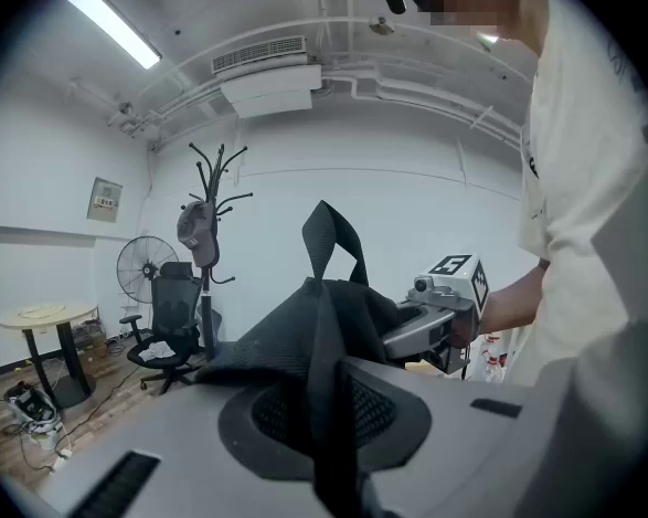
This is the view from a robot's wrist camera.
Tell me how far into the scene the point at (203,238) sits, measured from the camera.
Options: 0.58 metres | 1.09 metres
Answer:
0.58 metres
Does the point at (375,370) appear deeper in the image than the point at (278,256)?
Options: Yes | No
Answer:
No
Please tell me the depth of the point at (338,139) as seen from the camera.
Options: 2.26 metres | 1.60 metres
Answer:
1.60 metres
Estimate the distance from the camera to the point at (427,212).
Options: 0.45 metres | 0.83 metres | 1.53 metres | 2.81 metres
Answer:
1.53 metres
camera to the point at (174,202) distance pls
Options: 3.66 metres | 1.75 metres
Answer:
1.75 metres
